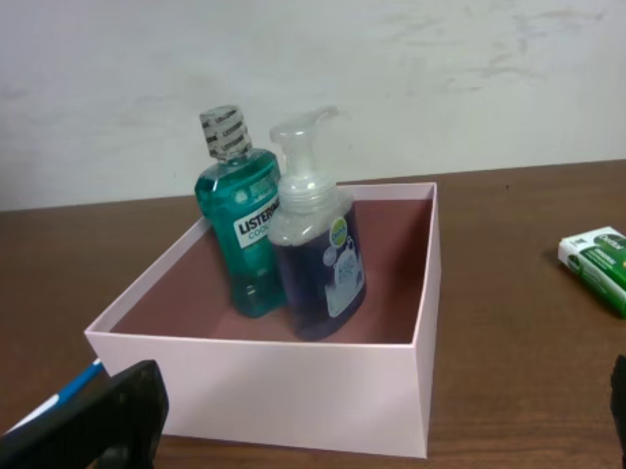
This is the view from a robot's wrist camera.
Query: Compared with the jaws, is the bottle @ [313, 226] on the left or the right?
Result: left
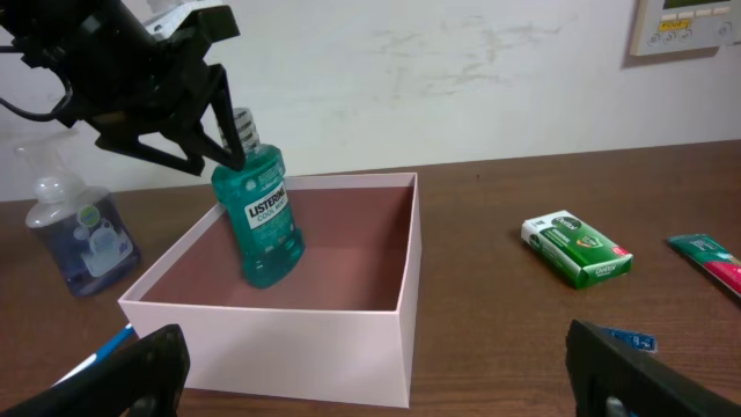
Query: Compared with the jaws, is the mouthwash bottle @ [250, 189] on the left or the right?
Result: left
